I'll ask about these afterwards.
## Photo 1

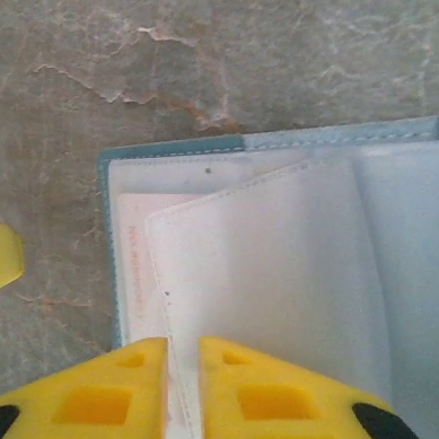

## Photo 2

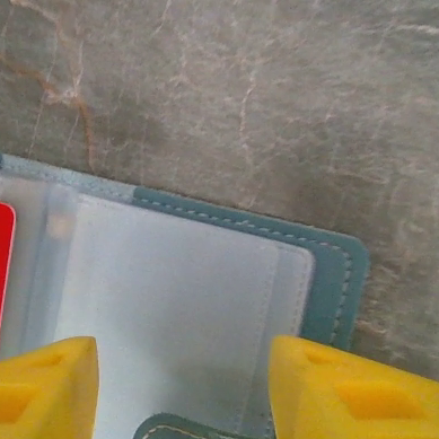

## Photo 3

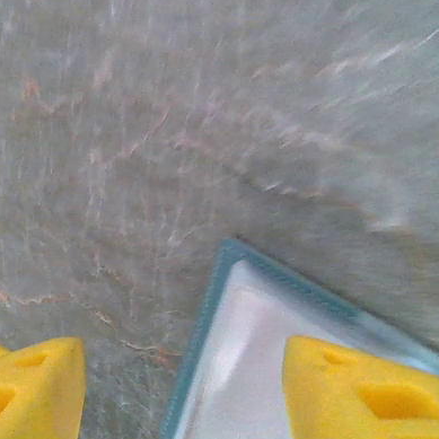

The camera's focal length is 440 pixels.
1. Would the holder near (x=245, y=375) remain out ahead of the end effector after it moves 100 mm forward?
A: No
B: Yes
A
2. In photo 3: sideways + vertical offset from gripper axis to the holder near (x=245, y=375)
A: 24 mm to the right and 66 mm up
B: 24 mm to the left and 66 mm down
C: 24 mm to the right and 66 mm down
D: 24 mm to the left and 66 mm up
C
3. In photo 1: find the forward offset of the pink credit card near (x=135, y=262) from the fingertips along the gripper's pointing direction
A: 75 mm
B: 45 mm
B
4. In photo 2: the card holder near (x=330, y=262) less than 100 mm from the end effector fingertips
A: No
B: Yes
B
